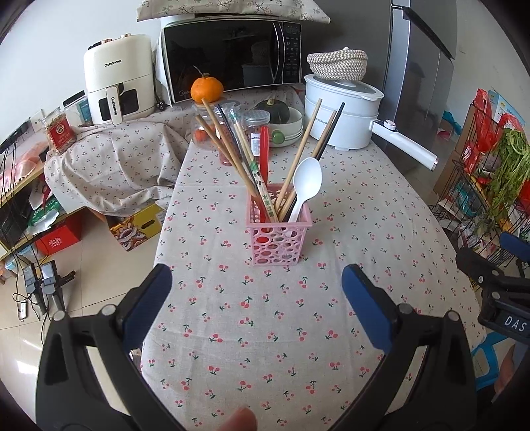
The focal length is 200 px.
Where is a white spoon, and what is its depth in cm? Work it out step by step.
Location: (308, 174)
Opposite edges: (294, 189), (318, 192)
Apparent size = √((318 − 294)² + (192 − 189)²) = 24 px
Physical size ≈ 2.9 cm
Distance from the camera = focal length × physical size / apparent size = 200 × 2.9 / 24 = 24.2 cm
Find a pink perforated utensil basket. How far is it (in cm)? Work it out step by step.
Location: (277, 243)
Opposite edges: (248, 229), (305, 235)
Apparent size = √((305 − 248)² + (235 − 229)²) = 57 px
Physical size ≈ 7.0 cm
Distance from the camera = focal length × physical size / apparent size = 200 × 7.0 / 57 = 24.6 cm
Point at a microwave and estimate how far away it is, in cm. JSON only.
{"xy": [252, 51], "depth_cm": 48.7}
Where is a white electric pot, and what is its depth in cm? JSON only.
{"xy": [356, 126], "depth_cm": 45.2}
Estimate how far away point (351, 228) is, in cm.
33.9
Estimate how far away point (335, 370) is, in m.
0.18
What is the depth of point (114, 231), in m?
0.57
